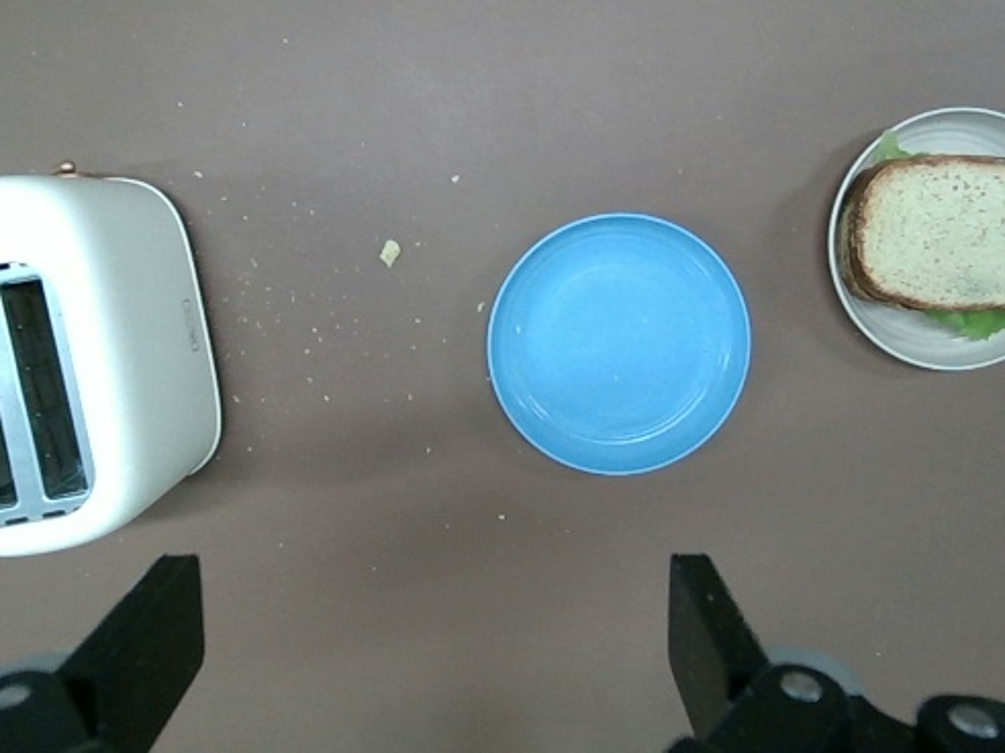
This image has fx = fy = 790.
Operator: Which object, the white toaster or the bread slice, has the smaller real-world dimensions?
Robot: the bread slice
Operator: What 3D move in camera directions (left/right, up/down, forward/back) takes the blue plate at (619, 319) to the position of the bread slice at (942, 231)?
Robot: right by 9.2 in, up by 2.6 in and back by 1.3 in
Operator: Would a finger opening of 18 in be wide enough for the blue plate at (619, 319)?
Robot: yes
